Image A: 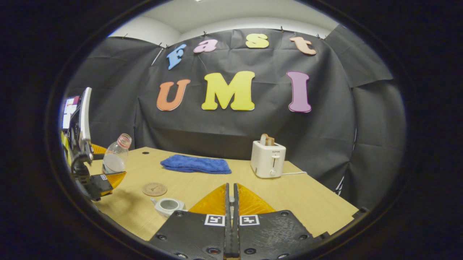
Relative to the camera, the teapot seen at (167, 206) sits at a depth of seven inches.
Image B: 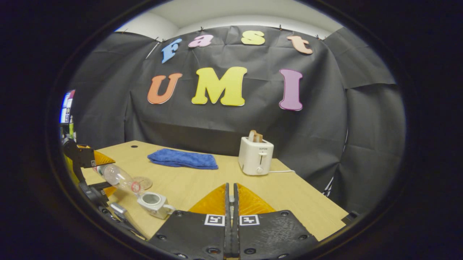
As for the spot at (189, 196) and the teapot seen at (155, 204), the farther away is the spot at (189, 196).
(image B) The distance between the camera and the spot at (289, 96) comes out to twenty-one inches.
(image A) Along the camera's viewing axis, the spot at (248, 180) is seventeen inches out.
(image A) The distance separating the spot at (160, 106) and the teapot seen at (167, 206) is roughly thirty-three inches.
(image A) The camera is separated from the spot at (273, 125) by twenty-four inches.
